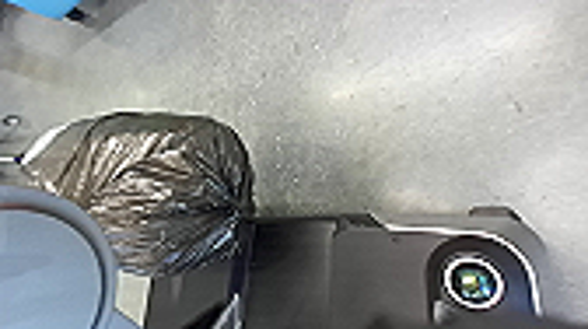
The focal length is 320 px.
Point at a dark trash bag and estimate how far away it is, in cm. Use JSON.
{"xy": [152, 169], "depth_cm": 43.5}
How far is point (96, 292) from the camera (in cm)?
22.9
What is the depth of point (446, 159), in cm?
61.9
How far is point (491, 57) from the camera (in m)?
0.600
